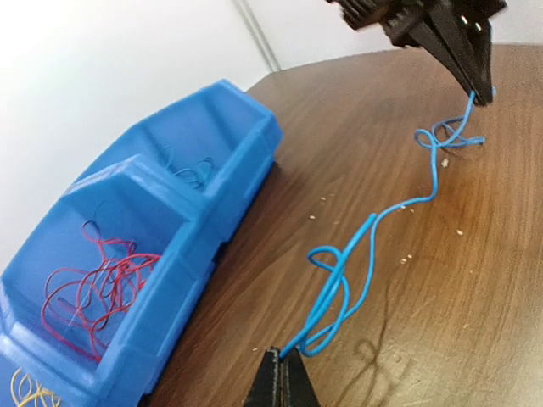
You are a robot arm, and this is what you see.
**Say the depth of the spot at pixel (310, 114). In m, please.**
About 0.395 m

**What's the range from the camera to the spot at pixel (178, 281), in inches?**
About 7.5 in

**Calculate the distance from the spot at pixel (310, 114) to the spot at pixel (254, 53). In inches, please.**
About 17.8 in

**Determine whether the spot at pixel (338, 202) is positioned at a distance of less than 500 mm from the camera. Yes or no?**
Yes

